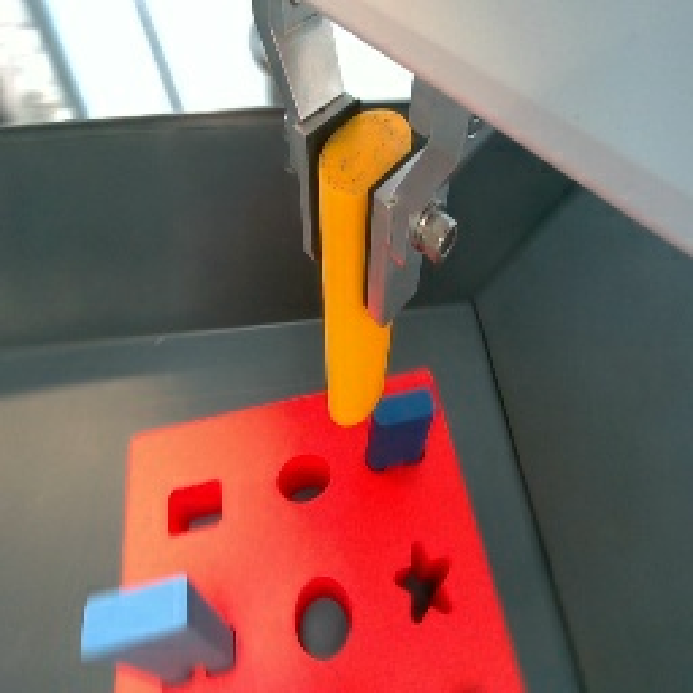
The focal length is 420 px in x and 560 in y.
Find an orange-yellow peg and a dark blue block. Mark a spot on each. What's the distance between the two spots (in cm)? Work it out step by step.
Orange-yellow peg: at (374, 142), depth ≈ 13.4 cm
Dark blue block: at (401, 423), depth ≈ 26.1 cm
Offset in the image plane ≈ 8.9 cm
Depth offset = 26.1 − 13.4 = 12.7 cm
Distance = √(offset in the image plane² + depth offset²) = √(8.9² + 12.7²) = 15.5 cm
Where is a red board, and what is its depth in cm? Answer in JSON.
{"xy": [258, 553], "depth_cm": 27.2}
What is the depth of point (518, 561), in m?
0.32
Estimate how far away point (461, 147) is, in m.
0.10
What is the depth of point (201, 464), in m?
0.30
